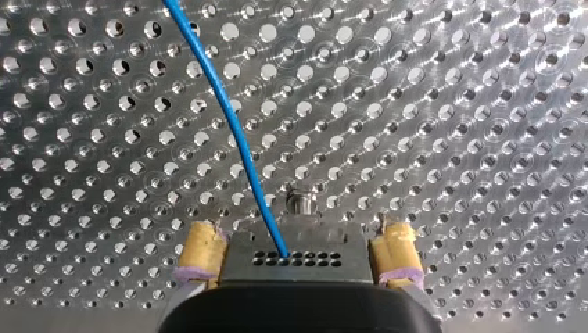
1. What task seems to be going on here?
A gripper seems to be working with a blue cable at a perforated metal panel.
2. What distance separates the spot at pixel (x=111, y=71) from the camera? Write numbers in words.
Twenty-three centimetres.
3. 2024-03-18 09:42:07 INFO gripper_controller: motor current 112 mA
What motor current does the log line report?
The log line reports a motor current of 112 mA.
4. distance the point located at (x=298, y=201) and the spot at pixel (x=373, y=125)
Write numbers in words.
Six centimetres.
5. Checking: how far is the point located at (x=298, y=201) from my camera right now? Write numbers in words.
Twenty-six centimetres.
6. Is the spot at pixel (x=448, y=25) or is the spot at pixel (x=412, y=151) the farther one from the camera?
The spot at pixel (x=412, y=151).
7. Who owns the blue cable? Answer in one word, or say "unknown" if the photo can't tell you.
Unknown
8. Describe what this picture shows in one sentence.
A blue cable runs down to a grey block with small holes, which sits between two yellowish padded fingers in front of a shiny metal sheet full of round holes.
